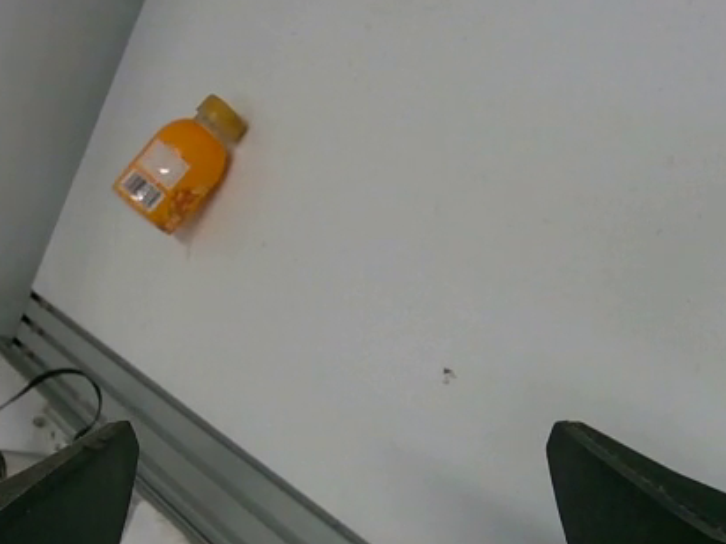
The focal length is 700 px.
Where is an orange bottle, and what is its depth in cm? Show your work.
Position in the image: (173, 175)
Edge pixels: (141, 212), (232, 107)
Apparent size = √((232 − 141)² + (212 − 107)²) = 139 px
Actual size ≈ 12.1 cm
Depth = focal length × actual size ÷ apparent size = 700 × 12.1 ÷ 139 = 60.9 cm
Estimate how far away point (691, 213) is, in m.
0.350
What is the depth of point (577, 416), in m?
0.363
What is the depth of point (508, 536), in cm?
37.2
